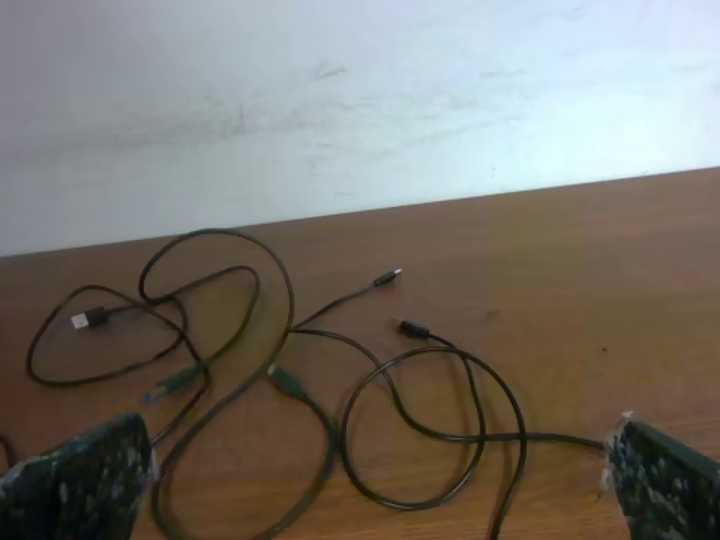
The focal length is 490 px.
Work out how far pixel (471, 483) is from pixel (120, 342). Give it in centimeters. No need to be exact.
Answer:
33 cm
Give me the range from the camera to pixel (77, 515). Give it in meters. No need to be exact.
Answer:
0.08 m
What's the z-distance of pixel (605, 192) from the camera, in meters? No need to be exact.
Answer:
0.57 m
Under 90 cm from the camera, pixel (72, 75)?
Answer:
Yes
